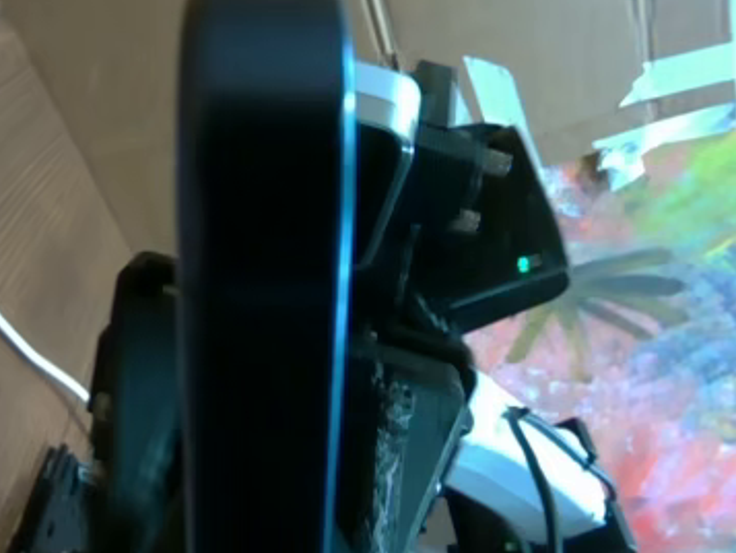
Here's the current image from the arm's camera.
the surface at x=382, y=186 distance from viewpoint ... 14.5cm
real distance the surface at x=677, y=366 to the surface at x=382, y=186 ... 120.7cm
the surface at x=415, y=442 distance from the surface at x=69, y=382 ... 61.1cm
the surface at x=652, y=298-the surface at x=75, y=372 closer to camera ... the surface at x=75, y=372
the surface at x=69, y=382 range from camera ... 66.8cm
true distance the surface at x=652, y=298 to the surface at x=149, y=271 ... 108.4cm
the surface at x=677, y=366 range from camera ... 122.5cm
proximity winner the surface at x=415, y=442 vs the surface at x=149, y=271 ... the surface at x=415, y=442
